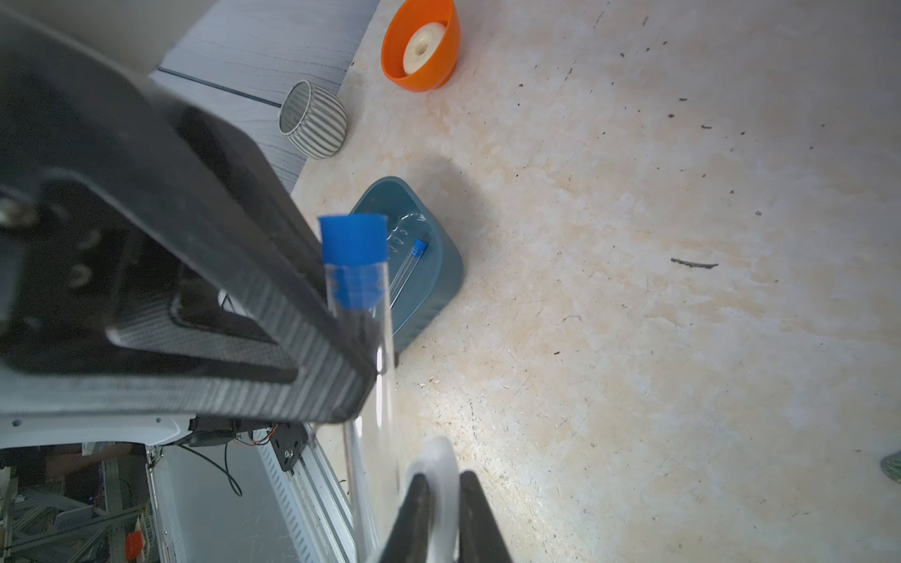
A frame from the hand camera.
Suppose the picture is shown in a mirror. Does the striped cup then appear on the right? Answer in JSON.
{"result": "yes"}
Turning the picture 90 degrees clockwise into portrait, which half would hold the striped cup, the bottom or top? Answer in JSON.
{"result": "top"}
